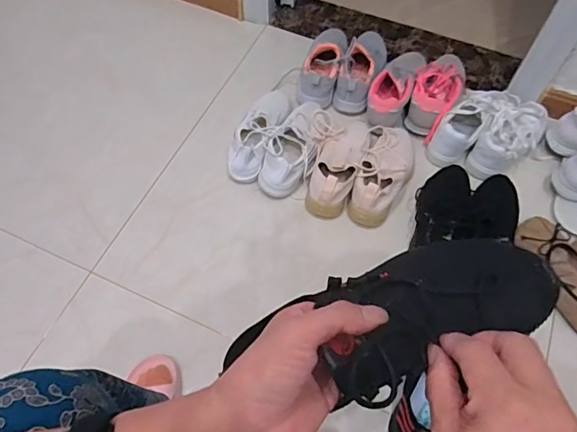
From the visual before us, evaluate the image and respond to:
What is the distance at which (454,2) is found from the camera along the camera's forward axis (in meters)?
1.35

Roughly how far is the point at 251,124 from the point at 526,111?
1.907 ft

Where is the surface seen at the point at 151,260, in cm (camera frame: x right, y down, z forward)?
(-26.1, 8.4, 91.1)

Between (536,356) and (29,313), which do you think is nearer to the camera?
(536,356)

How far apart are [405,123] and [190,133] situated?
48.2 cm

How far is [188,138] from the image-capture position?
1.06 metres

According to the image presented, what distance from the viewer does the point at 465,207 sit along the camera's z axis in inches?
36.18

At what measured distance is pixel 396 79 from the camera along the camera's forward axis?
104.8 cm

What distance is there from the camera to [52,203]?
0.97m

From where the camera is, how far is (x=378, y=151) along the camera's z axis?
0.96 metres

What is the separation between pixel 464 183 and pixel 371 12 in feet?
1.98

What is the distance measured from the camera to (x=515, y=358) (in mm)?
272

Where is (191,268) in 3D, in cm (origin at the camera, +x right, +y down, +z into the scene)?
(-18.2, 9.8, 90.1)

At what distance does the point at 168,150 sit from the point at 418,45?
0.67 metres

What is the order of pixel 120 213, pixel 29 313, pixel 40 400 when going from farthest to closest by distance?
pixel 120 213 → pixel 29 313 → pixel 40 400

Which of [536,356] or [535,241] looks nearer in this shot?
[536,356]

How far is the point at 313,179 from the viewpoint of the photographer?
3.089ft

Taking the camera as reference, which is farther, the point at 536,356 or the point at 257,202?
the point at 257,202

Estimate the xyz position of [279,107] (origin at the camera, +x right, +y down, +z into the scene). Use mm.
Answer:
(-21, -241, 1058)

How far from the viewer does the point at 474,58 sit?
1.20 meters

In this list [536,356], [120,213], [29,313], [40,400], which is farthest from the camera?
[120,213]

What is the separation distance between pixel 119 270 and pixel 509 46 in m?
1.12

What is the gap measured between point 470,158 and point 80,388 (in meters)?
0.87
